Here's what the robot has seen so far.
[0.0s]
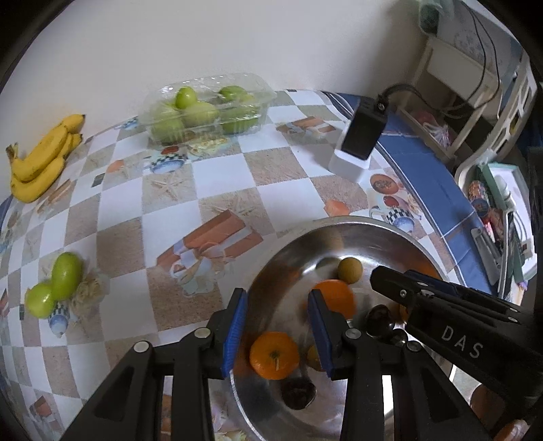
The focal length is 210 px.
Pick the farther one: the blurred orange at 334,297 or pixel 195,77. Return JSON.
{"value": "pixel 195,77"}
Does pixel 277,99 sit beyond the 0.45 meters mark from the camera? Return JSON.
{"value": false}
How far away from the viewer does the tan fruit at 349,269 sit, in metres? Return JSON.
{"value_m": 0.172}
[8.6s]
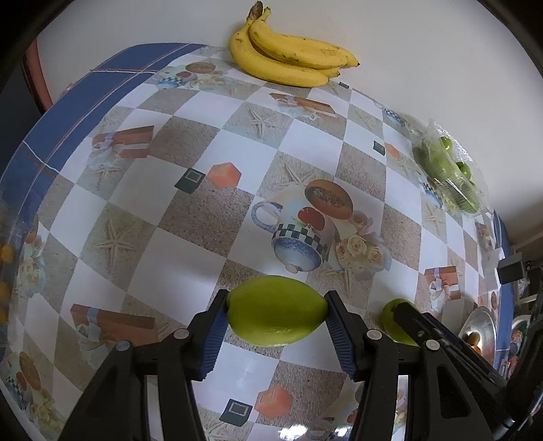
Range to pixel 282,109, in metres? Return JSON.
{"value_m": 0.224}
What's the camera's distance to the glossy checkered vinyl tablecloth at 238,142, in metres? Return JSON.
{"value_m": 0.194}
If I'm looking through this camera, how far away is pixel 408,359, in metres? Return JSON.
{"value_m": 0.061}
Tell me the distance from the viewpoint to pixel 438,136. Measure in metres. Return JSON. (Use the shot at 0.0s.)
{"value_m": 0.373}
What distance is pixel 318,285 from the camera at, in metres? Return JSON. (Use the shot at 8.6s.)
{"value_m": 0.167}
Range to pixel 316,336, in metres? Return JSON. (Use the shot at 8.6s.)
{"value_m": 0.153}
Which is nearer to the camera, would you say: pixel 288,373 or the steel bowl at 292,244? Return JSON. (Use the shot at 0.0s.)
{"value": "pixel 288,373"}
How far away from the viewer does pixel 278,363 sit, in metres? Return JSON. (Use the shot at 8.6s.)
{"value_m": 0.140}
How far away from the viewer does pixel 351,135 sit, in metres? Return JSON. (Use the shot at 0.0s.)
{"value_m": 0.205}
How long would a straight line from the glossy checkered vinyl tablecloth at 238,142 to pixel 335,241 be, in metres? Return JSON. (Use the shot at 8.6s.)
{"value_m": 0.136}
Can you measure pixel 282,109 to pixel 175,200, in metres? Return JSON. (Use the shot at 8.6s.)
{"value_m": 0.171}
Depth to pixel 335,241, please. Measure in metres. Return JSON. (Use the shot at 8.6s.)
{"value_m": 0.183}
